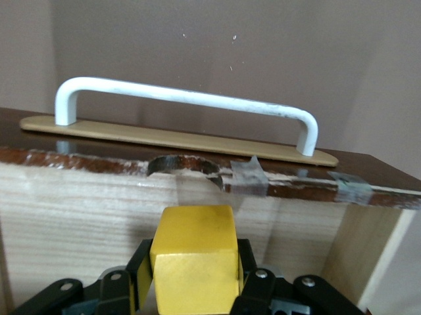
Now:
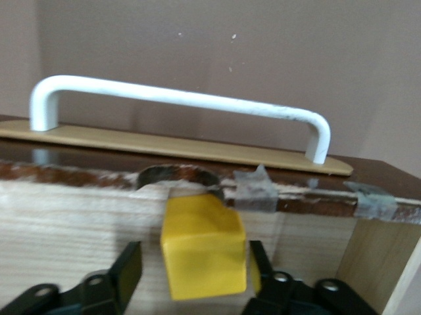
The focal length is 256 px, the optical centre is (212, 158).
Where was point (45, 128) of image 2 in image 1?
[67, 123]
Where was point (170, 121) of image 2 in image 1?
[174, 116]
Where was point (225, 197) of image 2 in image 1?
[223, 183]
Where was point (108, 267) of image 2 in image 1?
[118, 249]
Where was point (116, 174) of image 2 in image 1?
[130, 162]
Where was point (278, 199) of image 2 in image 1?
[269, 185]
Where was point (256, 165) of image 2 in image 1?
[250, 156]
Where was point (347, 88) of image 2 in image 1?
[342, 86]
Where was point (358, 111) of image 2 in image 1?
[352, 108]
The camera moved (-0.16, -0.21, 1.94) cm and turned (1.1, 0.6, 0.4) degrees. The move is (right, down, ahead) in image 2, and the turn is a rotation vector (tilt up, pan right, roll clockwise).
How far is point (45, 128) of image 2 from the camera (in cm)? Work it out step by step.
Match in image 1: (67, 123)
Lens distortion: small
Corrected for the turn = (67, 123) rotated by (-1.1, -0.6, -0.4) degrees = (64, 129)
Disparity in x = 64 - 45 = 19 px
Pixels from centre = 64 - 212 = -148 px
Depth = (focal length * move right - pixels from centre * move ahead) / disparity = (256 * (-0.16) - (-148) * 1.94) / 19 = (-40.96 - (-287.12)) / 19 = 246.16 / 19 = 13.0 cm
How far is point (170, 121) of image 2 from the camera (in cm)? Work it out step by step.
Match in image 1: (174, 116)
Lens distortion: small
Corrected for the turn = (174, 116) rotated by (-1.1, -0.6, -0.4) degrees = (171, 121)
Disparity in x = 171 - 170 = 1 px, too small to triangulate
Depth: about 28.6 cm
